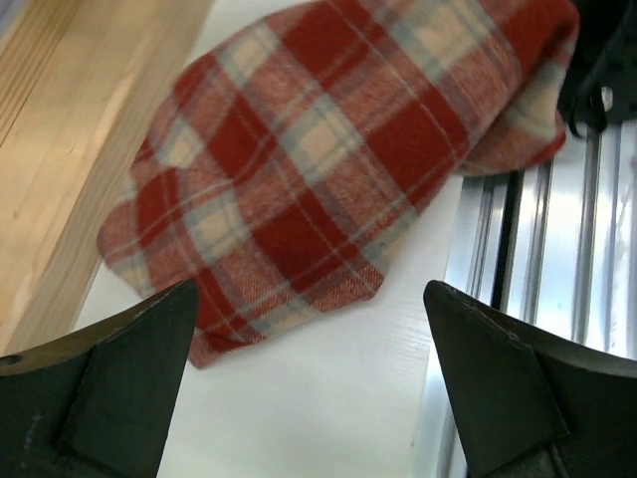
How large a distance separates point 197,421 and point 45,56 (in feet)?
1.66

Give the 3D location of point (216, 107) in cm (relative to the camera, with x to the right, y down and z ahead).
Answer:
(-7.6, -9.9, 28.2)

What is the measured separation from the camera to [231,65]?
275 millimetres

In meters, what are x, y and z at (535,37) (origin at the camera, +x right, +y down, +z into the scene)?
(0.118, -0.112, 0.209)

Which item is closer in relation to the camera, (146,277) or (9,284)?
(146,277)

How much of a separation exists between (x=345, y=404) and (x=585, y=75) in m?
0.30

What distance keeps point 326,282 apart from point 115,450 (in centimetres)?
17.5

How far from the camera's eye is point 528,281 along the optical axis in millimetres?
264

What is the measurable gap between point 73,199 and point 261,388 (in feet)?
0.77

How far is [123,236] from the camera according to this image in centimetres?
30.6

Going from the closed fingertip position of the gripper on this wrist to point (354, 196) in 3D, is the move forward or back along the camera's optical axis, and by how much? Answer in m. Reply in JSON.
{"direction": "forward", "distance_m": 0.085}

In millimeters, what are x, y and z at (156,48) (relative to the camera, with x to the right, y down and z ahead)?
(-168, -200, 395)

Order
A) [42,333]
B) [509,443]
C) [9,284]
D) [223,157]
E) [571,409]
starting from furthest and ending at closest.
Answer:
[9,284] → [42,333] → [223,157] → [509,443] → [571,409]

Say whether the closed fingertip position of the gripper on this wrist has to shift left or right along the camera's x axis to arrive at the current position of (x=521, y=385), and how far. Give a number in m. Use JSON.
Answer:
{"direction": "right", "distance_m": 0.046}

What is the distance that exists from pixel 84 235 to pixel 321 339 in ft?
0.79

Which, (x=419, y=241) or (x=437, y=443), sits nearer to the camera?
(x=437, y=443)

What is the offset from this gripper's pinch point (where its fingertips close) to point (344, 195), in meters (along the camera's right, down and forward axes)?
(0.017, -0.048, 0.086)

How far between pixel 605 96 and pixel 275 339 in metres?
0.30

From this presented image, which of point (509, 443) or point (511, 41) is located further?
point (511, 41)

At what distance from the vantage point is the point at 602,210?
0.27 meters

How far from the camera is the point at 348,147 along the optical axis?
233mm

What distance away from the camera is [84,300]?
14.22 inches

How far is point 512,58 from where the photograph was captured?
0.688 ft

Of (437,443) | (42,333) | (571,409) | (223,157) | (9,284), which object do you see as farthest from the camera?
(9,284)

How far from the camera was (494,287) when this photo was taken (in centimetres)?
27.0

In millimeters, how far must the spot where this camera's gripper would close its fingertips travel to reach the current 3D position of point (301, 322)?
131

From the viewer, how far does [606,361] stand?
7.5 cm
